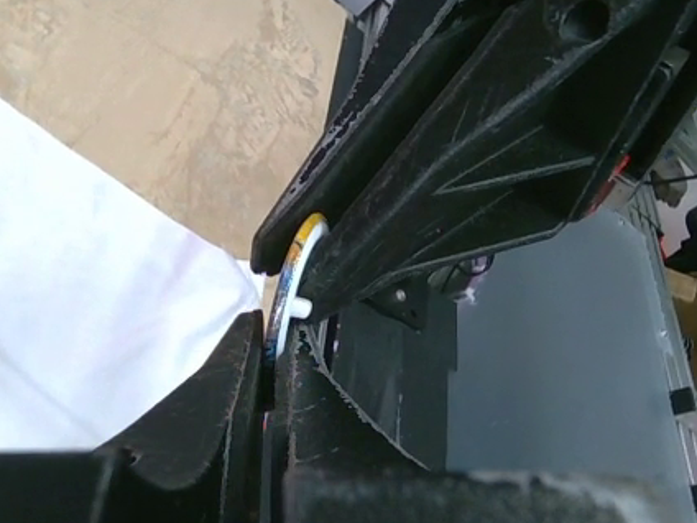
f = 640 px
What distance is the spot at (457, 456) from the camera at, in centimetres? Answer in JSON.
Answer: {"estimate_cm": 48.6}
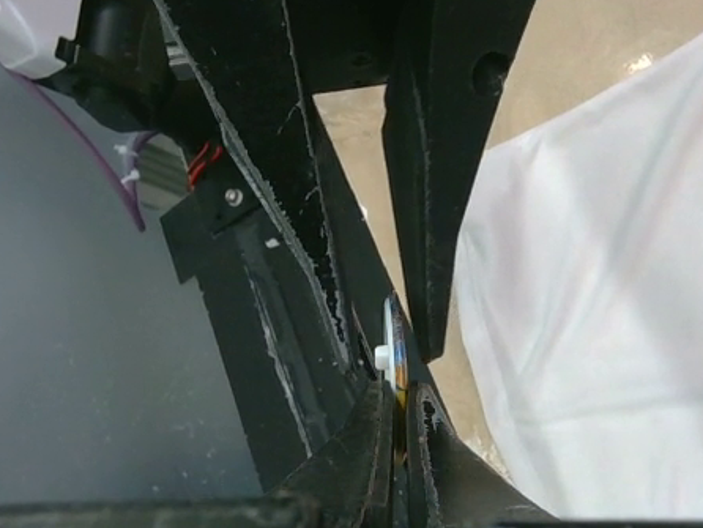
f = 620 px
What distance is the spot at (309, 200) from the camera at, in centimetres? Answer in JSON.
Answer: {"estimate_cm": 13.3}
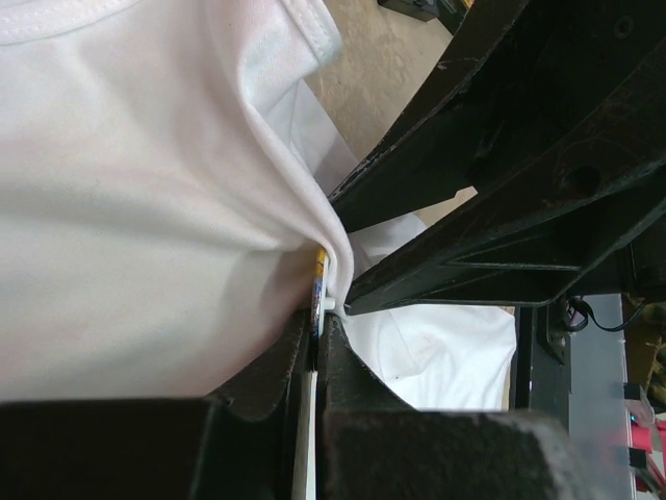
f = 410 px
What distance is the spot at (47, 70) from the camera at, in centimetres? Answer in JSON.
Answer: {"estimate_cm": 9.7}
